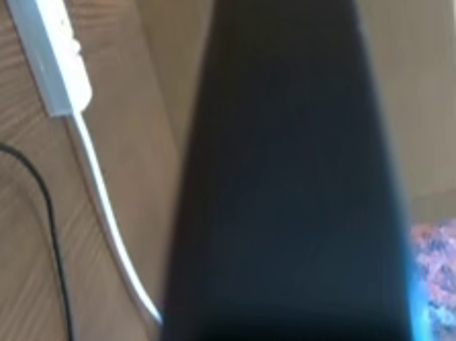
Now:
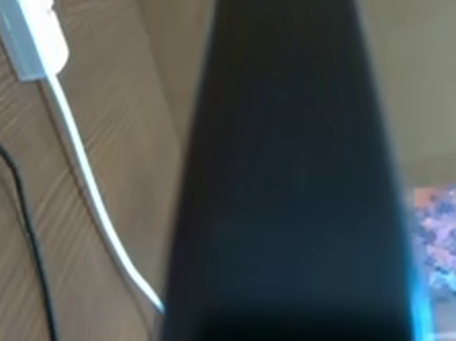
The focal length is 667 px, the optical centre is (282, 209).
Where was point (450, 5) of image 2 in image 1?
[438, 54]
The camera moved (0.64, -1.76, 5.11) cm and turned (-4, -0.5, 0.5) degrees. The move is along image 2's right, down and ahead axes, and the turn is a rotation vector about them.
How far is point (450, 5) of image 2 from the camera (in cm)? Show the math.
Match in image 1: (438, 54)
Lens distortion: small
Without the rotation = (438, 54) rotated by (4, 0.5, -0.5) degrees = (446, 2)
Disparity in x = 446 - 450 = -4 px, too small to triangulate
Estimated depth ≈ 86.2 cm
